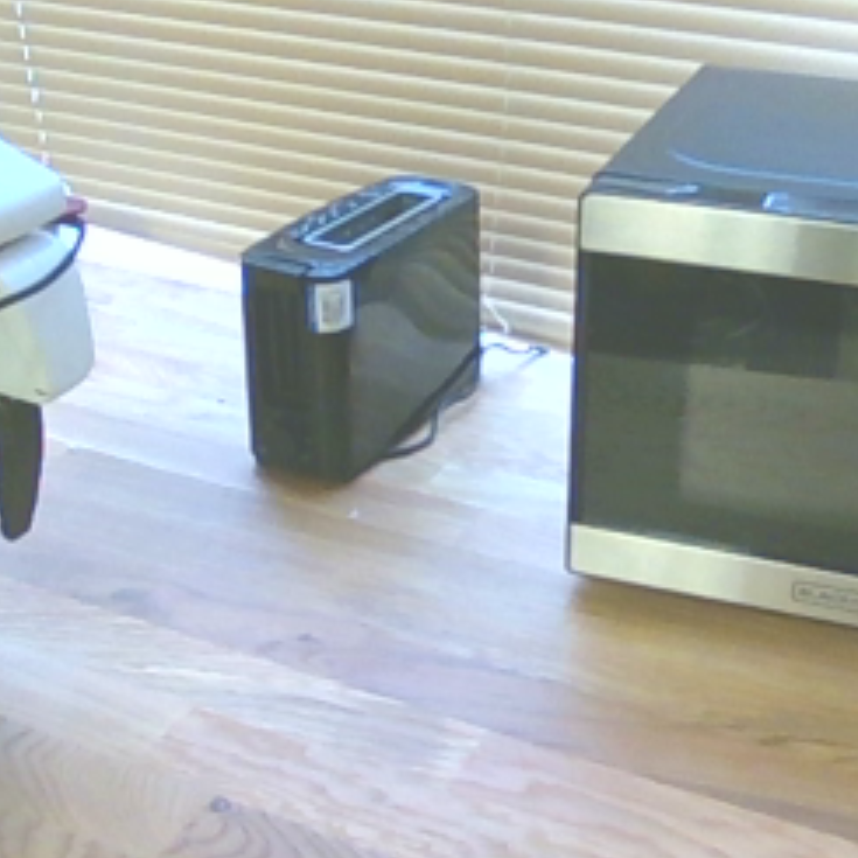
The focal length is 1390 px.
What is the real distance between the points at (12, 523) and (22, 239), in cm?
16.7
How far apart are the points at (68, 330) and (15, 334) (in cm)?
2.6
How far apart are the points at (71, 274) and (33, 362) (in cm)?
4.6
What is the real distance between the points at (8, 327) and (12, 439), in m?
0.077
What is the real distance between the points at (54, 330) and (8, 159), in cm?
8.4
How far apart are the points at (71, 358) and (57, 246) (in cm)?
5.3
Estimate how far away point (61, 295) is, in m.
0.651
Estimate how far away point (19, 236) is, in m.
0.630
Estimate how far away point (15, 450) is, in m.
0.706
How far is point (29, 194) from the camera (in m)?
0.636
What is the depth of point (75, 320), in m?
0.661
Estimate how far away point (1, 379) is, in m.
0.665
